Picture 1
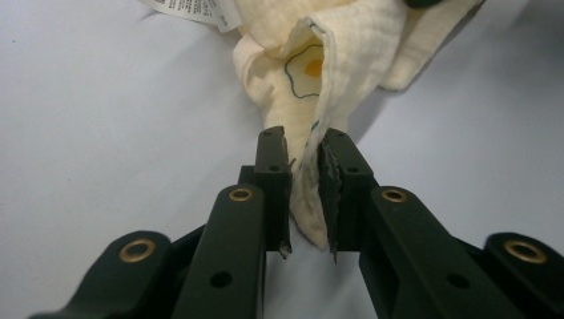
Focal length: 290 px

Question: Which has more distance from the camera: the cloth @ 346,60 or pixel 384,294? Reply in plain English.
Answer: Comparing the cloth @ 346,60 and pixel 384,294, the more distant object is the cloth @ 346,60.

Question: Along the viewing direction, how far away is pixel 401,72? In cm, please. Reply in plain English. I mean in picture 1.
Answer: The z-distance from the camera to pixel 401,72 is 13.6 cm.

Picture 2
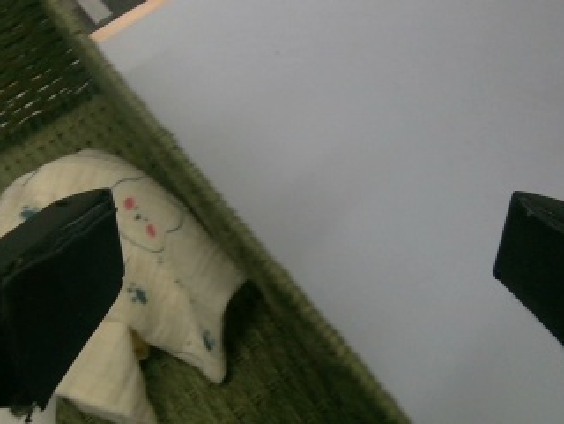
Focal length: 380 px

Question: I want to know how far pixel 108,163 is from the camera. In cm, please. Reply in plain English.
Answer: Pixel 108,163 sits 24.9 cm from the camera.

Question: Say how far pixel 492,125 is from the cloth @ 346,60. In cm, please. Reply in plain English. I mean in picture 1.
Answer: The segment joining pixel 492,125 and the cloth @ 346,60 has a length of 8.5 cm.

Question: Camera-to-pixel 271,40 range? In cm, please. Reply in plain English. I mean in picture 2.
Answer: Relative to the camera, pixel 271,40 sits at a depth of 34.1 cm.

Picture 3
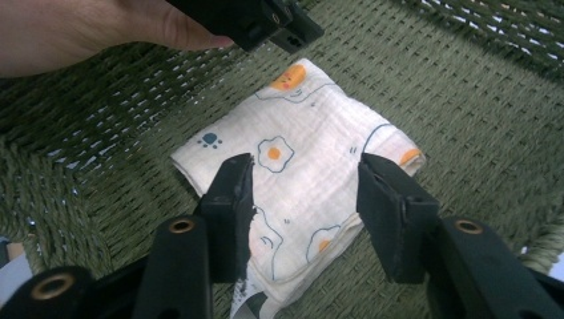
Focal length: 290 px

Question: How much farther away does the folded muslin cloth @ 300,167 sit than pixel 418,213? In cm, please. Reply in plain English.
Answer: The distance from the camera to the folded muslin cloth @ 300,167 exceeds that to pixel 418,213 by 14.1 cm.

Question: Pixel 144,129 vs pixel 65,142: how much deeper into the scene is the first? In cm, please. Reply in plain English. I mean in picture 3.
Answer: The depth of pixel 144,129 exceeds that of pixel 65,142 by 4.0 cm.

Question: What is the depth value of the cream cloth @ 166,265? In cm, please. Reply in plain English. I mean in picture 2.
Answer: The image puts the cream cloth @ 166,265 at a depth of 22.0 cm.

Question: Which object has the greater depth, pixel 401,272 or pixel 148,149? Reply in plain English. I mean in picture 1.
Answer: From the camera's viewpoint, the farther of pixel 401,272 and pixel 148,149 is pixel 148,149.

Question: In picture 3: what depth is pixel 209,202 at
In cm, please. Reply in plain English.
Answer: Pixel 209,202 appears at a camera distance of 7.3 cm.

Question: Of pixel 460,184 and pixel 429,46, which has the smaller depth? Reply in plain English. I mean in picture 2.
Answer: Between pixel 460,184 and pixel 429,46, the one closer to the camera is pixel 460,184.

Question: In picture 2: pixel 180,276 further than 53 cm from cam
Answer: no

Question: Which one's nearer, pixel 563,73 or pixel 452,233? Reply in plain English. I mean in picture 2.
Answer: Between pixel 563,73 and pixel 452,233, the one closer to the camera is pixel 452,233.

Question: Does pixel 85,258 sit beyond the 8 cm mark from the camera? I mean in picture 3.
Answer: yes

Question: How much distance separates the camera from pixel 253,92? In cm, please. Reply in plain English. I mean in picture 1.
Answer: Measured from the camera, pixel 253,92 is 11.4 cm away.

